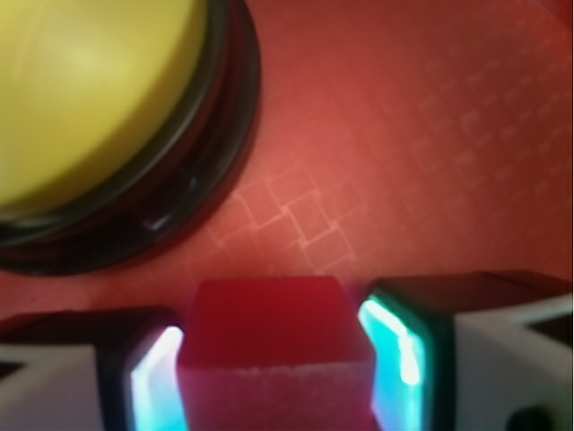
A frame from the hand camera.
**What's the depth to pixel (320, 85)? (Unit: centimetres) Leave out the unit.**
8.6

**is the camera less than 4 cm away from pixel (465, 130)
Write 1 for yes and 0 for no.**
0

**Pixel (416, 145) is how far from the camera? (Unit: centimetres) Leave out the unit.**
8.6

**I want to know how far pixel (425, 153) is from pixel (320, 85). (Unit: centimetres) Leave out the unit.**
3.7

**Can you tell how far pixel (425, 153) is from the camera? (Unit: centimetres) Leave out the unit.**
8.6

**Could you estimate how far pixel (505, 185) is from the camera? (Unit: centimetres) Leave out the unit.**
8.6

**Let me know the depth of pixel (60, 292). (Unit: centimetres) Leave out the unit.**
8.0

